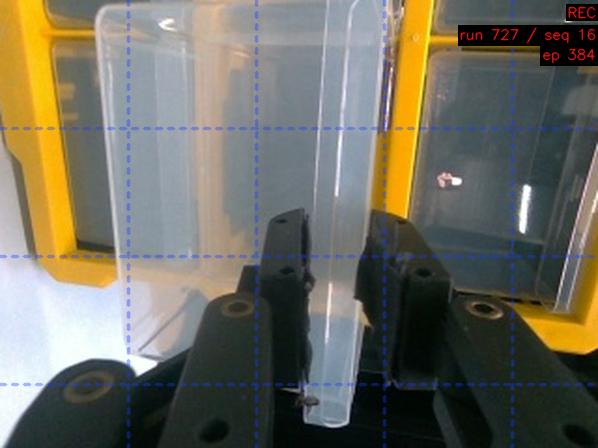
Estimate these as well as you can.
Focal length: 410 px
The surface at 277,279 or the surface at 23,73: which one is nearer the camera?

The surface at 277,279

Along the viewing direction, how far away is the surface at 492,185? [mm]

197 millimetres

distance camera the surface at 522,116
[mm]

185 millimetres

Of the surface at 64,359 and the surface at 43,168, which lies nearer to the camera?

The surface at 43,168

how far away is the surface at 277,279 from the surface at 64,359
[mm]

274 millimetres

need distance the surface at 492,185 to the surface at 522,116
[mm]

34 millimetres

